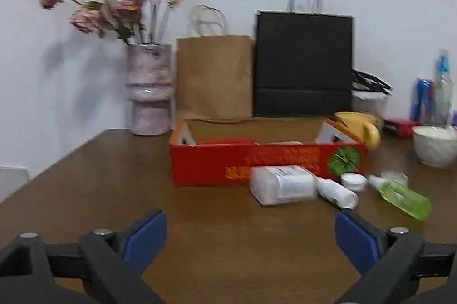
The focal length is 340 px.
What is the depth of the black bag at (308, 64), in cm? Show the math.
Real size ≈ 25.9 cm
Opposite edges: (253, 64), (352, 64)
Apparent size = 352 - 253 = 99 px
Depth = focal length · real size / apparent size = 340 · 25.9 / 99 = 88.9 cm
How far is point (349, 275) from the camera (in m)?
0.315
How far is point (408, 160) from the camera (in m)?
0.692
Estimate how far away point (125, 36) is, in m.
0.804
